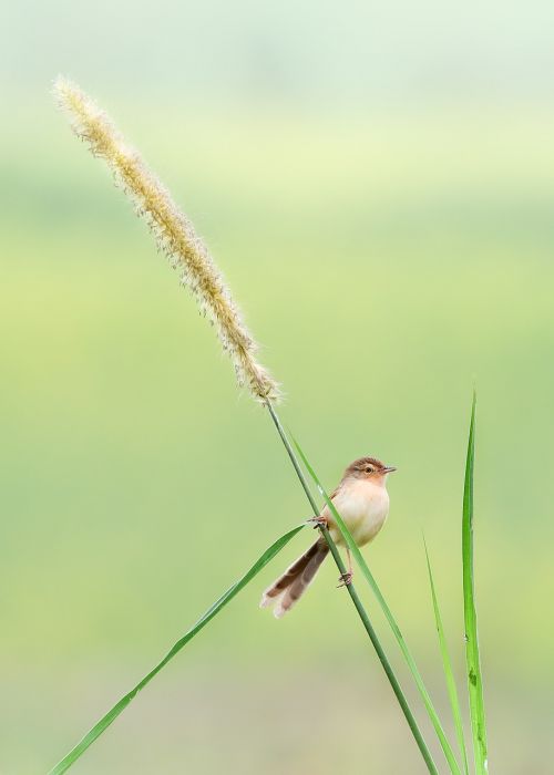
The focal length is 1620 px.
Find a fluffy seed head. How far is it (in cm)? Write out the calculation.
Position in the image: (170, 235)
Opposite edges: (61, 78), (276, 399)
Size in the image = √((276 - 61)² + (399 - 78)²) = 386 px
True size ≈ 23.5 cm
Distance = focal length × true size / size in the image = 1620 × 23.5 / 386 = 98.6 cm
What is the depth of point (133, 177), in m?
0.986
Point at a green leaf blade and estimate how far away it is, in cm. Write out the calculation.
Position in the image: (173, 652)
Opposite edges: (53, 774), (297, 526)
Size in the image = √((297 - 53)² + (774 - 526)²) = 348 px
True size ≈ 20.1 cm
Distance = focal length × true size / size in the image = 1620 × 20.1 / 348 = 93.6 cm
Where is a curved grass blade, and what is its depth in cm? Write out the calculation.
Position in the image: (472, 611)
Opposite edges: (475, 395), (479, 774)
Size in the image = √((479 - 475)² + (774 - 395)²) = 379 px
True size ≈ 22.9 cm
Distance = focal length × true size / size in the image = 1620 × 22.9 / 379 = 97.9 cm
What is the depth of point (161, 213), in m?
0.975
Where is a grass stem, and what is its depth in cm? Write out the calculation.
Position in the image: (359, 603)
Opposite edges: (269, 401), (435, 773)
Size in the image = √((435 - 269)² + (773 - 401)²) = 407 px
True size ≈ 23.5 cm
Distance = focal length × true size / size in the image = 1620 × 23.5 / 407 = 93.5 cm
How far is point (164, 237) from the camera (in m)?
0.975
